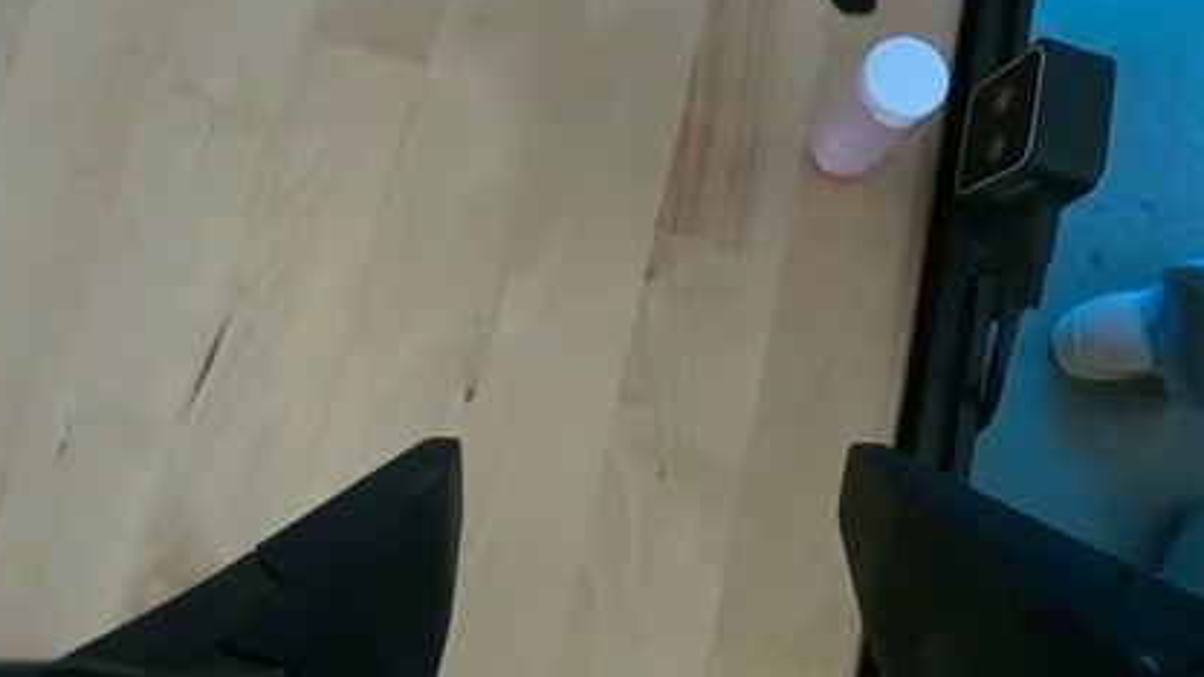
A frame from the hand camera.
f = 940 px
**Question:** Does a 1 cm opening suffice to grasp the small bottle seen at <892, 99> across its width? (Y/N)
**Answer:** N

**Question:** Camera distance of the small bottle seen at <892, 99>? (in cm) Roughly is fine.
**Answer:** 28 cm

